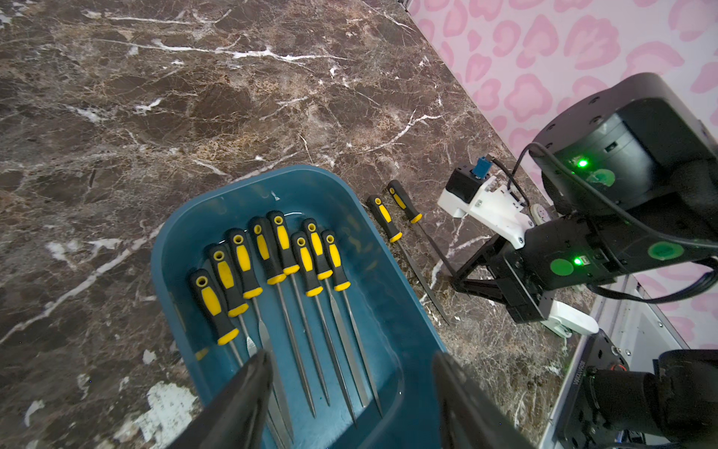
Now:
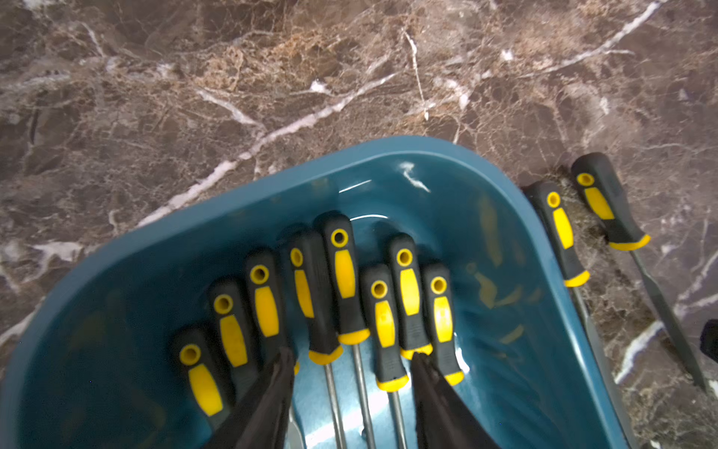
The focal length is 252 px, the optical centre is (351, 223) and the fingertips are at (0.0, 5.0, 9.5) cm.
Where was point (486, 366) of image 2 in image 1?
[363, 282]
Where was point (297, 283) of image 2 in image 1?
[258, 242]
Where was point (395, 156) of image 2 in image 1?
[298, 172]
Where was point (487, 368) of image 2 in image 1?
[364, 283]
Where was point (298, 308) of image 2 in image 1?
[259, 256]
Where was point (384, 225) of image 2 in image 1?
[301, 217]
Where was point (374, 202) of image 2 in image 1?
[295, 206]
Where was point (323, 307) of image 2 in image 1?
[273, 253]
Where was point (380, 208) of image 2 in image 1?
[298, 209]
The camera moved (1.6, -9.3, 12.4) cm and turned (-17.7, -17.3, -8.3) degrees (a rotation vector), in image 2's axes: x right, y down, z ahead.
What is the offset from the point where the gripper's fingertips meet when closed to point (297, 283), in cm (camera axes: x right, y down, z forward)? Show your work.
Match in image 1: (258, 242)
Lens distortion: small
Without the rotation = (258, 242) rotated by (17.7, 17.3, 8.3) degrees = (341, 156)
Disparity in y = 156 − 283 = -127 px
Pixels from centre = 156 − 223 = -67 px
Depth = (focal length × move down − pixels from centre × move ahead) / disparity = (252 × (-9.3) − (-67) × 12.4) / (-127) = (-2343.6 − (-830.8)) / (-127) = -1512.8 / (-127) = 11.9 cm
Right of the camera ≈ -2.5 cm
Down from the camera ≈ 2.6 cm
From the fingertips = (right, down, depth) − fingertips = (-2.5, 2.6, 11.9) − (0.0, 5.0, 9.5) = (-2.5, -2.4, 2.4) cm
Between the fingers? no
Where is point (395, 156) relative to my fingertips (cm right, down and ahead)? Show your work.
Match in image 1: (298, 172)
Lens distortion: small
Without the rotation = (298, 172) rotated by (17.7, 17.3, 8.3) degrees = (388, 81)
Disparity in y = 81 − 156 = -75 px
Pixels from centre = 81 − 223 = -142 px
Depth = (focal length × move down − pixels from centre × move ahead) / disparity = (252 × (-9.3) − (-142) × 12.4) / (-75) = (-2343.6 − (-1760.8)) / (-75) = -582.8 / (-75) = 7.8 cm
Right of the camera ≈ 1.4 cm
Down from the camera ≈ -1.9 cm
From the fingertips = (right, down, depth) − fingertips = (1.4, -1.9, 7.8) − (0.0, 5.0, 9.5) = (1.4, -6.9, -1.7) cm
Between the fingers? no
